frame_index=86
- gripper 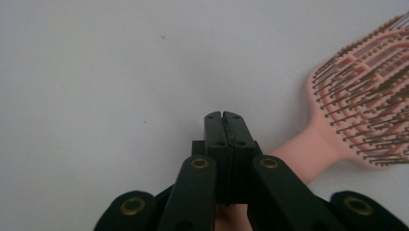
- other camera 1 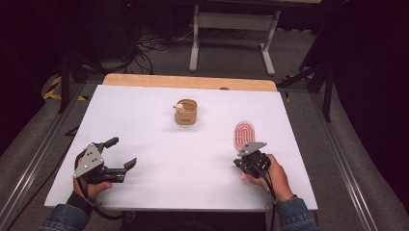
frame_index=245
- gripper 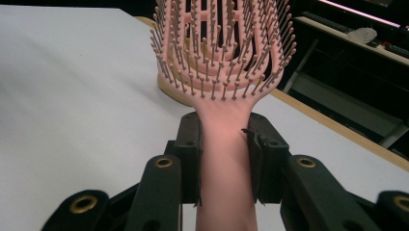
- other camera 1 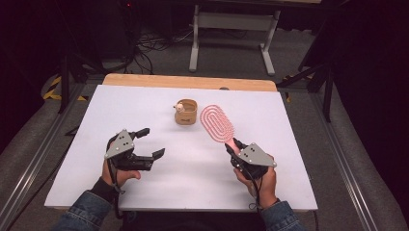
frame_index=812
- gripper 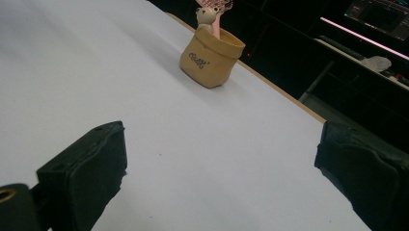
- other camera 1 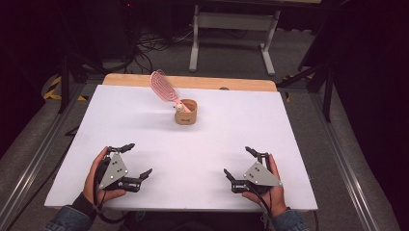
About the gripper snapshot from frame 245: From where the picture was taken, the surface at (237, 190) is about 3.2 inches away.
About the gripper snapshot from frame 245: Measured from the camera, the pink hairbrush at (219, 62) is 3.7 inches away.
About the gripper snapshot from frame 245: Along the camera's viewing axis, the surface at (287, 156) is 2.9 inches out.
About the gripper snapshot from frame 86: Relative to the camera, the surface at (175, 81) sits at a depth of 5.0 inches.
